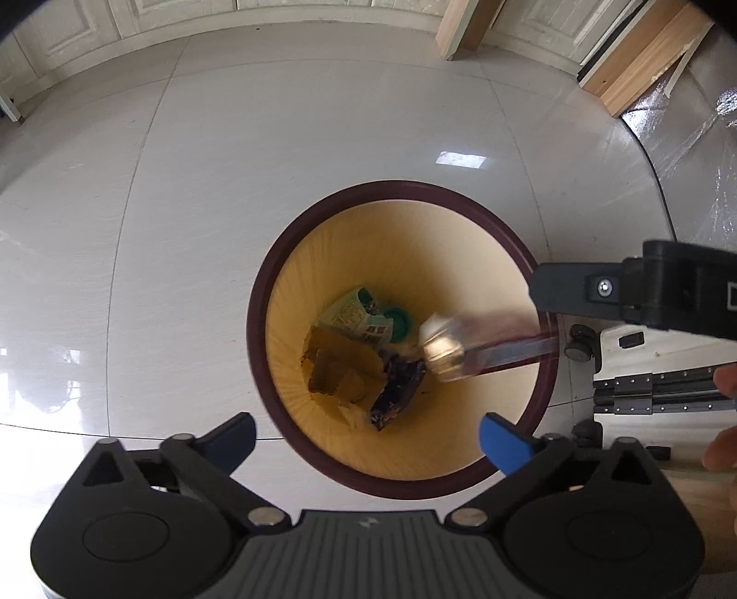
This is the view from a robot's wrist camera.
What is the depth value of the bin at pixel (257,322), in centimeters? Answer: about 23 cm
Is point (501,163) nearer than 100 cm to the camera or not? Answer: yes
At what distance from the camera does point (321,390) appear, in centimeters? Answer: about 42 cm
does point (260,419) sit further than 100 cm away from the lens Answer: no
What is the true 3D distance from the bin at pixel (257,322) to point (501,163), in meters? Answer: about 0.61 m
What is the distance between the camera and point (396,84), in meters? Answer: about 0.60 m
